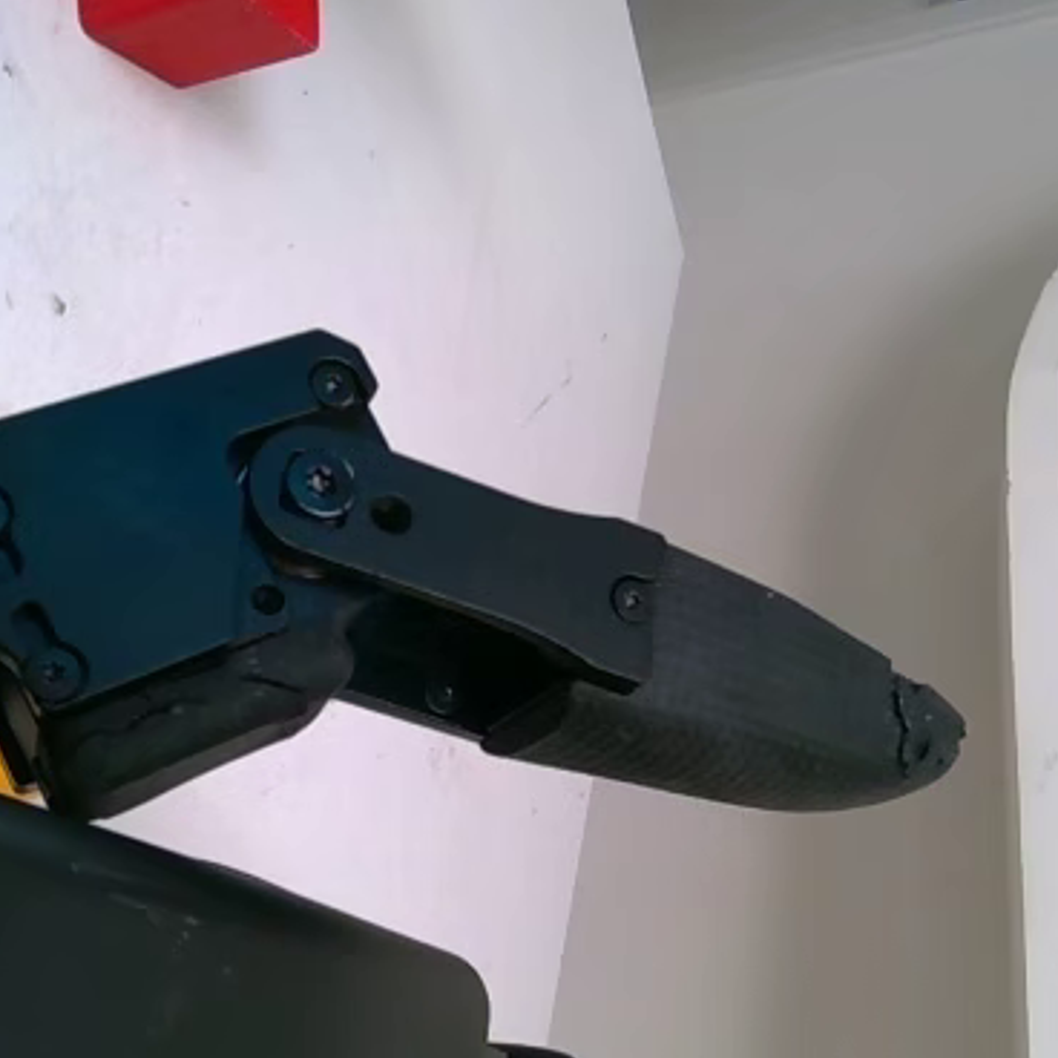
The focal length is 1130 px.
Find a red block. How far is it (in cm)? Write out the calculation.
Location: (182, 33)
Endpoints: (90, 37), (317, 37)
Size in the image = 317 - 90 = 227 px
Real size ~ 6.5 cm
Depth = focal length * real size / size in the image = 1130 * 6.5 / 227 = 32.4 cm
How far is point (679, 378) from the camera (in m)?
1.00
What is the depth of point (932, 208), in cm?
101.1
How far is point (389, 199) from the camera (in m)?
0.48
